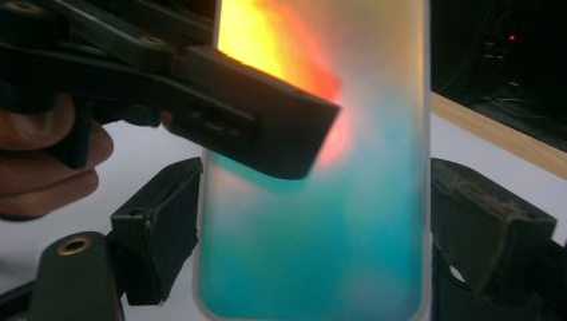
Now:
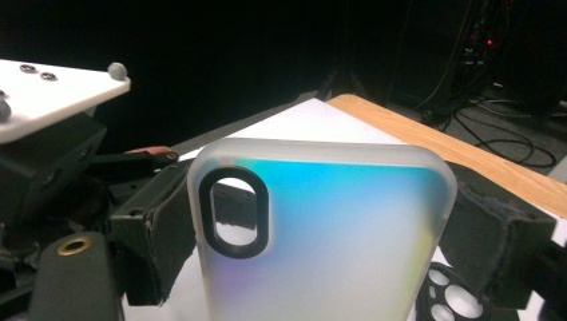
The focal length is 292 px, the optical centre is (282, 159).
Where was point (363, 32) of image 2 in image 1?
hidden
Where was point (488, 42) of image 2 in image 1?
[511, 37]
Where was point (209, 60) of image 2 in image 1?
hidden
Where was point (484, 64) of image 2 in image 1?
[504, 60]
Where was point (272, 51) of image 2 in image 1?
hidden
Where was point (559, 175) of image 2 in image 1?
out of view
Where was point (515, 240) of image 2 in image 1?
on the gripper
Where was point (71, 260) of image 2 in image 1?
on the gripper
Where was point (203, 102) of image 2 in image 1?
hidden
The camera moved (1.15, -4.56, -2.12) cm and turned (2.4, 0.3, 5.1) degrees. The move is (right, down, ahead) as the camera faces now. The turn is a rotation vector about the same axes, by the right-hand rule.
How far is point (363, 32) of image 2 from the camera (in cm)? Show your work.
Same point in image 1: hidden, so can't triangulate
Depth by eye: about 140.7 cm
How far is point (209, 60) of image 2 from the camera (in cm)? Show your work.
Same point in image 1: hidden, so can't triangulate
Depth by eye: about 114.3 cm
